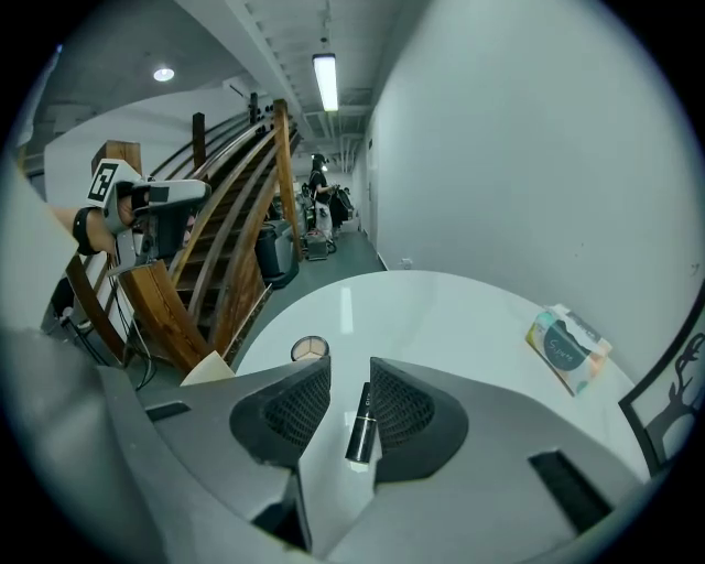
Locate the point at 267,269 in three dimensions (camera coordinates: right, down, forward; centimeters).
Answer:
(-90.6, -10.3, 165.8)

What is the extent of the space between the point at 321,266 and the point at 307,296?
1.984 m

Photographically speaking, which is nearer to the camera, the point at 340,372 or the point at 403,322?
the point at 340,372

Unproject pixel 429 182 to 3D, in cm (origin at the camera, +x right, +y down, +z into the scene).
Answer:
(42.2, -53.2, 79.3)

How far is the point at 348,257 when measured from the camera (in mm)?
2527

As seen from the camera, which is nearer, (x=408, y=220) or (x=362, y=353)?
(x=362, y=353)

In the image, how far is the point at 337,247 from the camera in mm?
2926

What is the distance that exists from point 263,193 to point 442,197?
1687mm

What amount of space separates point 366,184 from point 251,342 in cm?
305.9

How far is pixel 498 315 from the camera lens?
0.794 ft

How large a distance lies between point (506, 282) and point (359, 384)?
0.519 m

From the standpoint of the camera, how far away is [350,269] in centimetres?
215.5

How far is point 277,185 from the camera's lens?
6.064ft

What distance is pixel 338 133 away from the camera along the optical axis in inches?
105.72

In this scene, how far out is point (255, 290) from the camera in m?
1.394

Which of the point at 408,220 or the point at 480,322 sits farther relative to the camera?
the point at 408,220

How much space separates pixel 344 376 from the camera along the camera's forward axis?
184 mm
